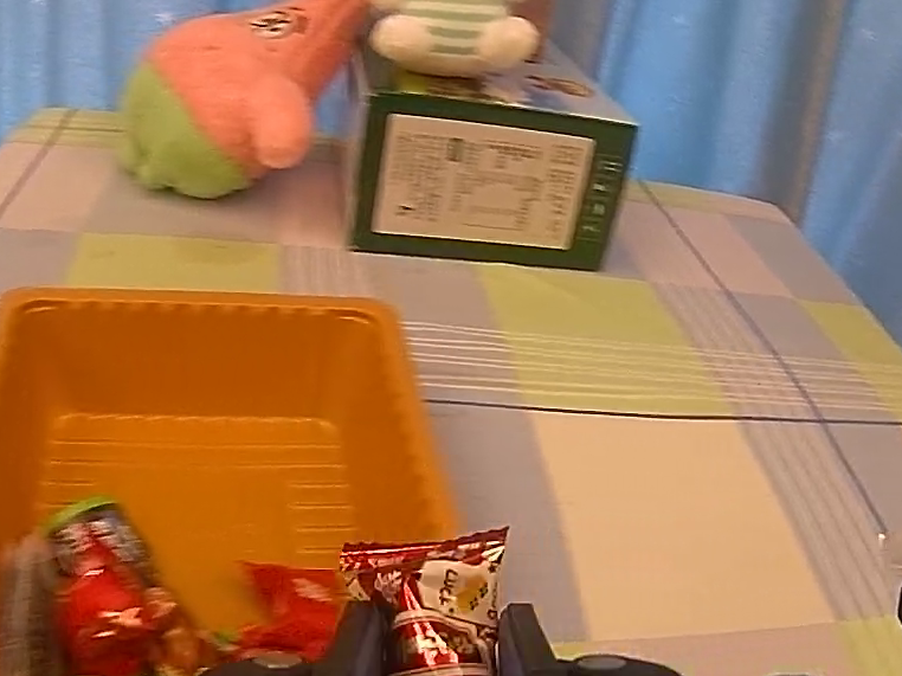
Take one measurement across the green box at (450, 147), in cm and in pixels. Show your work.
Actual size ≈ 20.9 cm
Opposite edges: (349, 140), (629, 162)
Size in pixels = √((629 - 349)² + (162 - 140)²) = 281 px
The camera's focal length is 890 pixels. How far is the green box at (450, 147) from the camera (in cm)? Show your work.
Distance = focal length · actual size / size in pixels = 890 · 20.9 / 281 = 66.2 cm
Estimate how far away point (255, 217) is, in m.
0.663
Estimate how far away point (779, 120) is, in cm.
88.6
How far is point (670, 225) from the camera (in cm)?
80.7
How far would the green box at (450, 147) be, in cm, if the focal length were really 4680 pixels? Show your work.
Distance = focal length · actual size / size in pixels = 4680 · 20.9 / 281 = 348.1 cm
